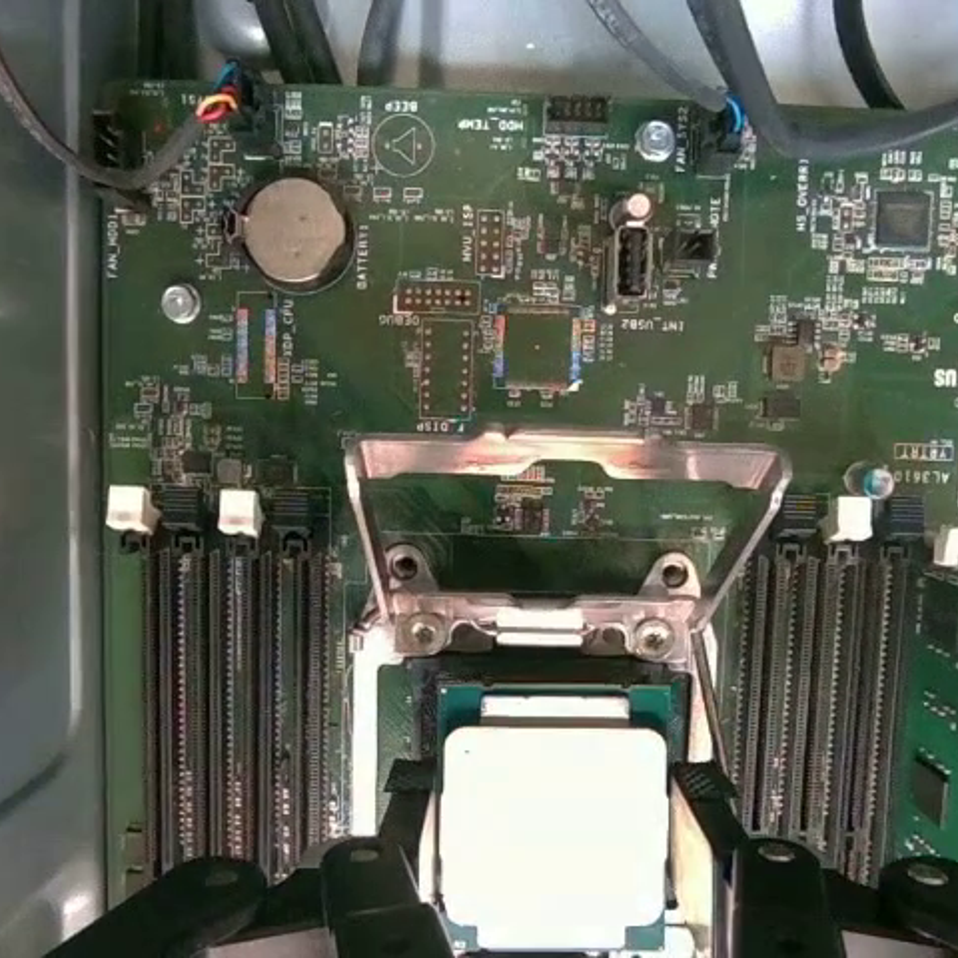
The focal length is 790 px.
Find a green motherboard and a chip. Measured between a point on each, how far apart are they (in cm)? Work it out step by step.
Green motherboard: pixel (919, 318), depth ~ 16.5 cm
Chip: pixel (901, 210), depth ~ 16.3 cm
Offset across the image ~ 2.3 cm
Depth offset = 16.5 - 16.3 = 0.2 cm
Total distance = sqrt(offset across the image**2 + depth offset**2) = sqrt(2.3**2 + 0.2**2) = 2.3 cm
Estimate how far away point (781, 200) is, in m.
0.163
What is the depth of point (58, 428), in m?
0.154
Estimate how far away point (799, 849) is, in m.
0.108
